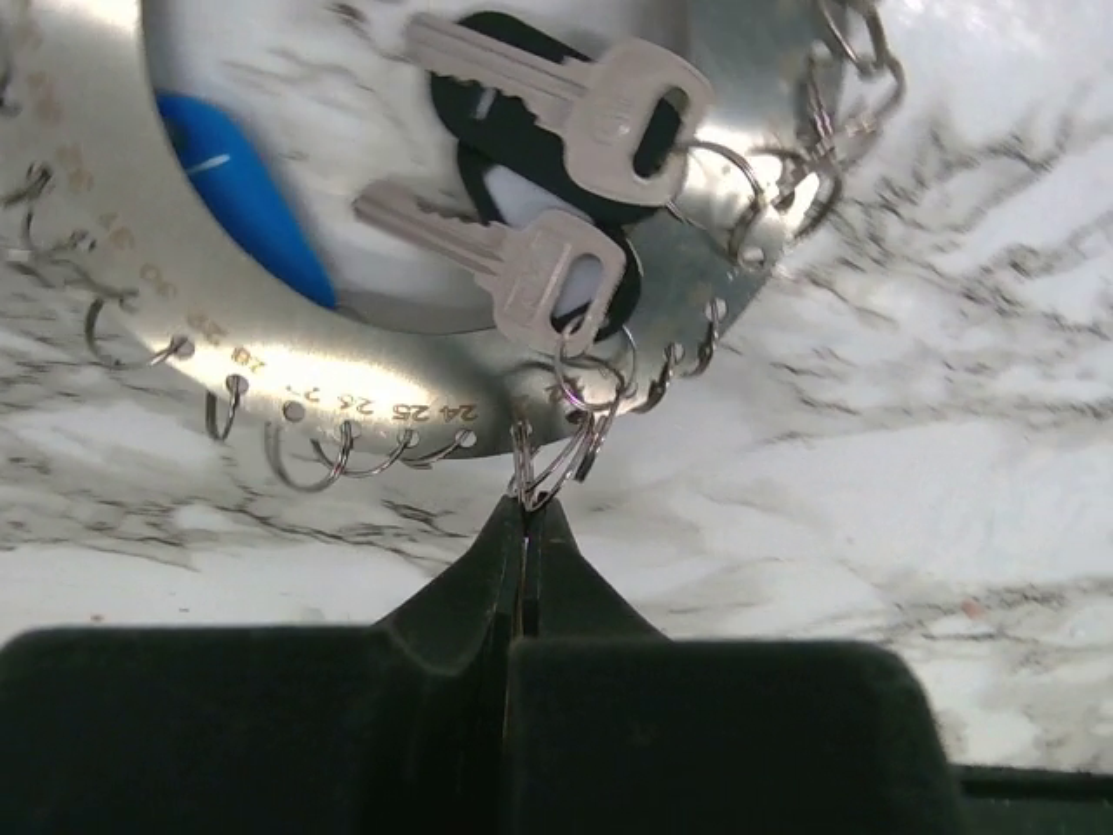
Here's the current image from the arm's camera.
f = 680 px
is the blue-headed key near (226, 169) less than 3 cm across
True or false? True.
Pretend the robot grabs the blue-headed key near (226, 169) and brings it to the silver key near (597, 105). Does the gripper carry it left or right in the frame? Right.
